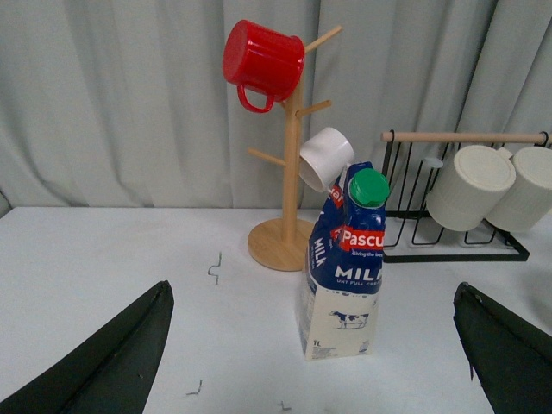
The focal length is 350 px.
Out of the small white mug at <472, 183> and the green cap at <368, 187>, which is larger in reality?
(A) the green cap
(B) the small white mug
B
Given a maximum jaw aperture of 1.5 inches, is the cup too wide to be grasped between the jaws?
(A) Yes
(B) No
A
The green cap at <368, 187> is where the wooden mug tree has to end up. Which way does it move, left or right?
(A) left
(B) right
B
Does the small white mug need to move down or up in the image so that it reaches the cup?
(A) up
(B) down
A
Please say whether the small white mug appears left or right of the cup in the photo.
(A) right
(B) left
A
